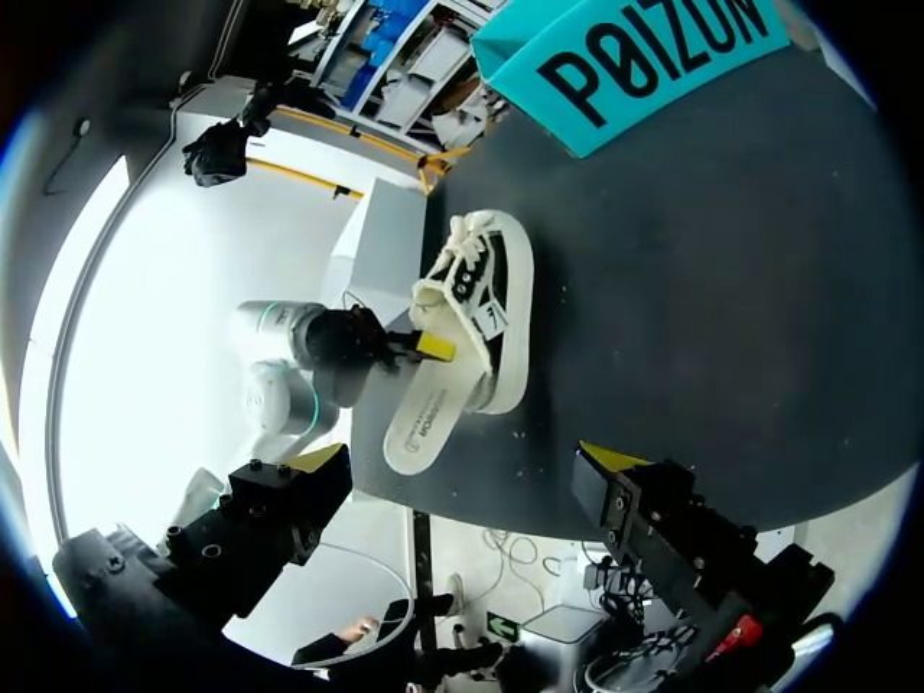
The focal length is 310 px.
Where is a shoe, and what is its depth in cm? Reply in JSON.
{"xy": [480, 277], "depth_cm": 32.2}
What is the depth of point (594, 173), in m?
0.290
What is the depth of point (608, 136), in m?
0.267
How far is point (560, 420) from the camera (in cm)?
27.5
